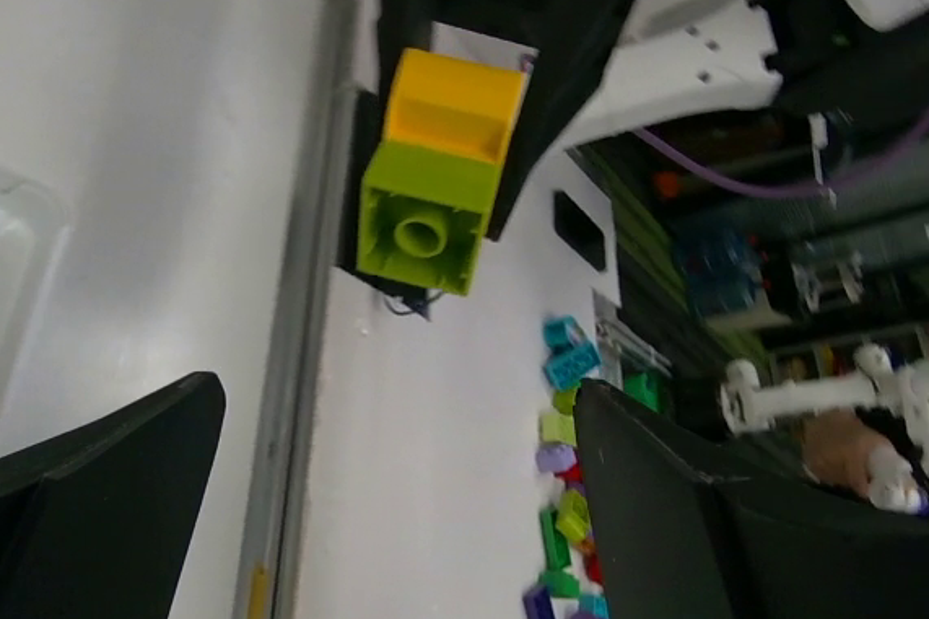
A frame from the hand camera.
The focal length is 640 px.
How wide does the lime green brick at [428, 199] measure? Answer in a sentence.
Width-wise, the lime green brick at [428, 199] comes in at 3.2 cm.

